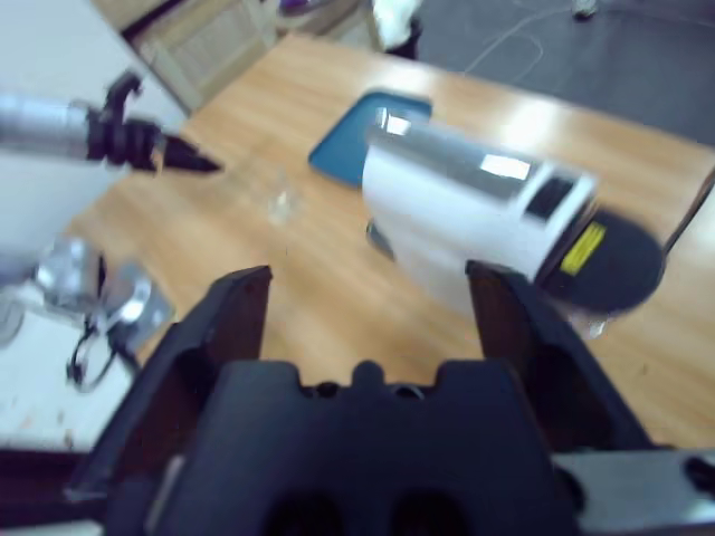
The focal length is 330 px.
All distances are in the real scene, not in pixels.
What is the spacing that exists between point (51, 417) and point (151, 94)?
74.3 centimetres

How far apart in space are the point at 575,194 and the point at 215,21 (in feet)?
3.813

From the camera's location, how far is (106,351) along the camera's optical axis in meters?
0.572

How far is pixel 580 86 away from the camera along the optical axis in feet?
5.056

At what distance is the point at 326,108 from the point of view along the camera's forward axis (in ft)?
2.351

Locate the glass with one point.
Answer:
(282, 204)

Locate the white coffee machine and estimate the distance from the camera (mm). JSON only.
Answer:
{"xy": [480, 218], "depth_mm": 268}

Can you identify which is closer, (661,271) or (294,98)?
(661,271)

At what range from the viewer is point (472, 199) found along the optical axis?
26.9 centimetres

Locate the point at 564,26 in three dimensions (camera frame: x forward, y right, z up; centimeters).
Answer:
(175.0, 106.8, 139.3)

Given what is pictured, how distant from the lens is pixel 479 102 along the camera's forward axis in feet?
2.006

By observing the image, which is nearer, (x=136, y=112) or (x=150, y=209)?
(x=150, y=209)

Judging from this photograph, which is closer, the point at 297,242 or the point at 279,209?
the point at 297,242

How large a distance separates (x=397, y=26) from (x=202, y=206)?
4.860 feet

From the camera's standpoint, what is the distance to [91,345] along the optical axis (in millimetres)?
586

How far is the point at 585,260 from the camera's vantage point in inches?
10.68

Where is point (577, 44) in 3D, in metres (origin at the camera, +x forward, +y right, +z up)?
(1.668, 1.078, 1.233)

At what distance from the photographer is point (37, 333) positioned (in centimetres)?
63.6

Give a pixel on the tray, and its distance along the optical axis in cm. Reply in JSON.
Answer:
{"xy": [358, 134], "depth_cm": 65.4}

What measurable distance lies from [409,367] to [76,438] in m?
0.534
